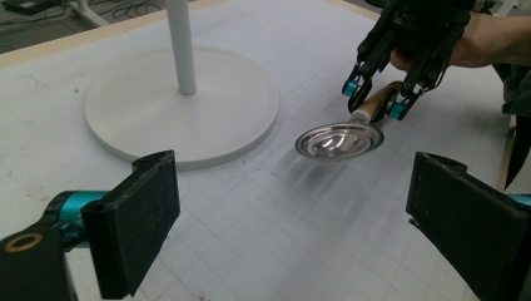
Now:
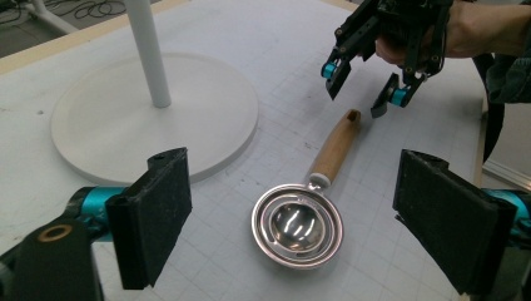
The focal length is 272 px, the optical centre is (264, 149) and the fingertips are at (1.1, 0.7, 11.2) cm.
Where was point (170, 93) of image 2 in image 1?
[197, 83]
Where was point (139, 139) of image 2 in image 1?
[164, 122]
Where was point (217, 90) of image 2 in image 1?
[241, 84]
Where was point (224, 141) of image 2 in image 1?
[243, 131]
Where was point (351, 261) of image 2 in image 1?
[359, 257]
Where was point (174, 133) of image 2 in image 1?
[196, 120]
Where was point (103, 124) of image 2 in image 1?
[131, 106]
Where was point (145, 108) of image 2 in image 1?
[172, 94]
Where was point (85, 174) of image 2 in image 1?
[111, 149]
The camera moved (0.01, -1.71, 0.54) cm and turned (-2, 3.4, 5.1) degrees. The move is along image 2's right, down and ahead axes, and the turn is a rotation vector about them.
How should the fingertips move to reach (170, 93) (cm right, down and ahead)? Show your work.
Same point in image 1: (197, 83)
Lens distortion: small
With the camera's turn undone = (197, 83) rotated by (2, -3.4, -5.1) degrees = (173, 79)
Parallax in y = 79 - 93 = -14 px
Pixels from centre = 79 - 149 = -70 px
Depth = (focal length * move down - pixels from centre * move ahead) / parallax = (272 * (-1.71) - (-70) * 0.54) / (-14) = (-465.12 - (-37.8)) / (-14) = -427.32 / (-14) = 30.5 cm
Right of the camera = (x - centre x) * depth / focal length = (170 - 264) * 30.5 / 272 = -10.5 cm
Down from the camera = (y - centre y) * depth / focal length = (93 - 149) * 30.5 / 272 = -6.3 cm
From the fingertips = (right, down, depth) - fingertips = (-10.5, -6.3, 30.5) - (1.1, 0.7, 11.2) = (-11.6, -7.0, 19.3) cm
Would the fingertips close on that exact spot? no
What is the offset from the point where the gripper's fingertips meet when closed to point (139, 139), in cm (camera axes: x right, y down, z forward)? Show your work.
Same point in image 1: (164, 122)
Lens distortion: small
With the camera's turn undone = (164, 122) rotated by (2, -3.4, -5.1) degrees = (142, 122)
Parallax in y = 122 - 139 = -17 px
Pixels from centre = 122 - 149 = -27 px
Depth = (focal length * move down - pixels from centre * move ahead) / parallax = (272 * (-1.71) - (-27) * 0.54) / (-17) = (-465.12 - (-14.58)) / (-17) = -450.54 / (-17) = 26.5 cm
Right of the camera = (x - centre x) * depth / focal length = (139 - 264) * 26.5 / 272 = -12.2 cm
Down from the camera = (y - centre y) * depth / focal length = (139 - 149) * 26.5 / 272 = -1.0 cm
From the fingertips = (right, down, depth) - fingertips = (-12.2, -1.0, 26.5) - (1.1, 0.7, 11.2) = (-13.3, -1.7, 15.3) cm
Would the fingertips close on that exact spot? no
